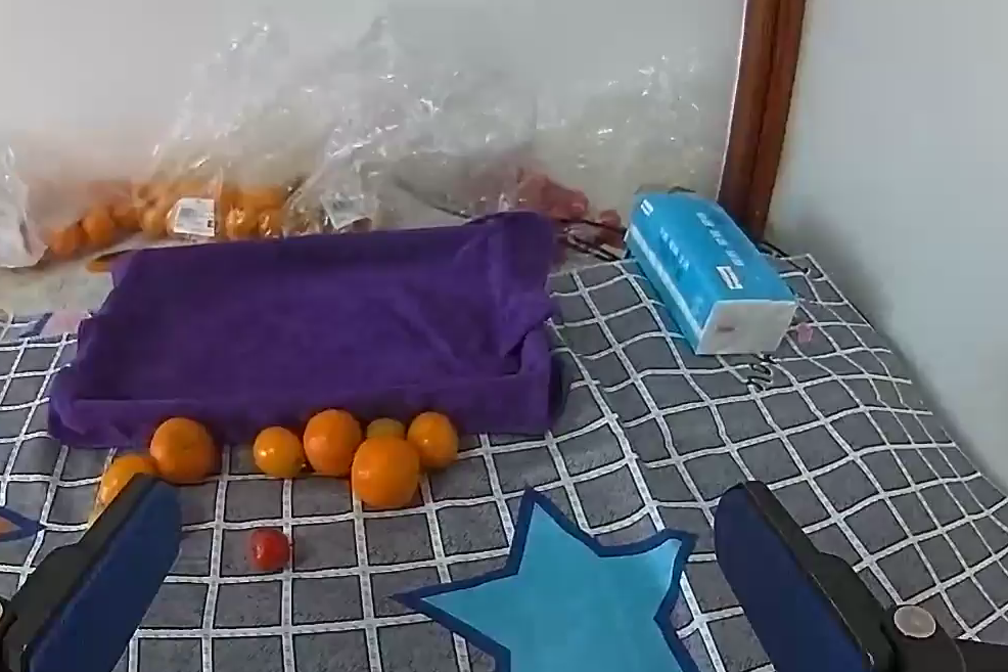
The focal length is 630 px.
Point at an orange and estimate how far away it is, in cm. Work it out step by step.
Pixel: (331, 438)
Edge pixels: (317, 471), (343, 411)
Size in the image = √((343 − 317)² + (471 − 411)²) = 65 px
Actual size ≈ 4.0 cm
Distance from the camera = focal length × actual size / size in the image = 630 × 4.0 / 65 = 38.8 cm
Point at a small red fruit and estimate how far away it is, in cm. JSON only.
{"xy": [269, 549], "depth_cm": 31.1}
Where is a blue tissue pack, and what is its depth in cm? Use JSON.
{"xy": [723, 295], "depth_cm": 43.0}
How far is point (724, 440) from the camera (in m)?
0.388
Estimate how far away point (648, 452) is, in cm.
38.1
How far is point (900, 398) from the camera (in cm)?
43.4
